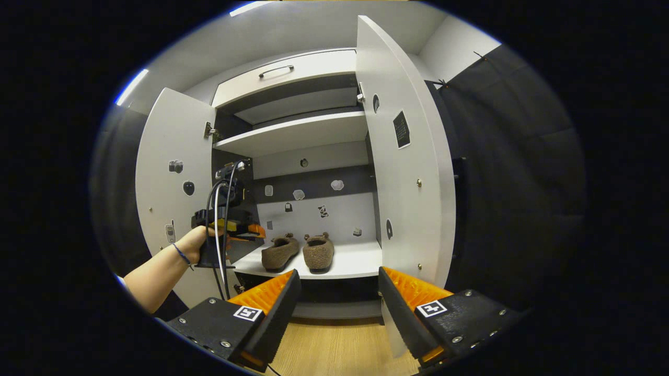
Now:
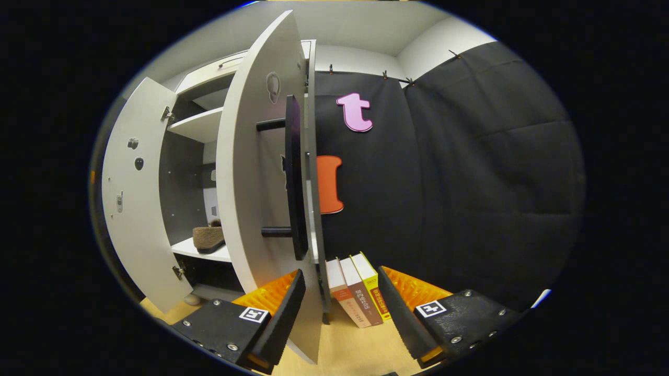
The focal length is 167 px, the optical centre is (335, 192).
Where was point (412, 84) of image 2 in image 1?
[445, 86]
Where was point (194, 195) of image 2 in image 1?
[250, 212]
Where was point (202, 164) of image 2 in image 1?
[253, 180]
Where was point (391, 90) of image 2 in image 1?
hidden
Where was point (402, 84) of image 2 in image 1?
[436, 86]
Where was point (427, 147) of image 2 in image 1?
[468, 151]
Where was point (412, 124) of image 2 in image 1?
[453, 128]
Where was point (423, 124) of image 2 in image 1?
[463, 128]
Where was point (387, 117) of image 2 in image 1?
hidden
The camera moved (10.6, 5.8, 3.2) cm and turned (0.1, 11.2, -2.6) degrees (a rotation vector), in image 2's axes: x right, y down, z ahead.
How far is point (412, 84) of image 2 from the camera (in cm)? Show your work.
Match in image 1: (445, 86)
Lens distortion: too large to triangulate
Depth by eye ≈ 85.3 cm
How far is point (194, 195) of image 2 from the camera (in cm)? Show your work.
Match in image 1: (250, 212)
Lens distortion: too large to triangulate
Depth by eye ≈ 51.6 cm
